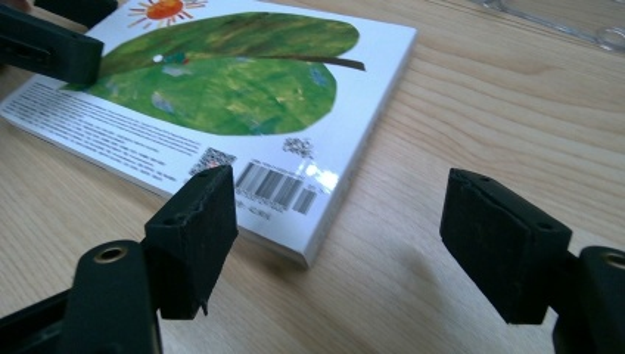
Where along the depth axis is the book at (221,81), counting from the camera? No need to be exact.
About 153 mm.

Is pixel (516,21) more remote from the camera than pixel (298,335)? Reply YES or NO.
YES.

Is pixel (24,303) or pixel (186,247) the nearer one?
Pixel (186,247).

how far away is pixel (255,134) from the camera in this shot
No need to be exact.
About 135 mm.

what is distance of pixel (179,161) to the camera
No need to be exact.
About 120 mm.

In this photo, does pixel (128,64) lie less than 100 mm from the point the shot was taken from? Reply YES or NO.
NO.

Estimate the distance that separates the book at (221,81) and pixel (255,134). No need to be exact.
About 39 mm.

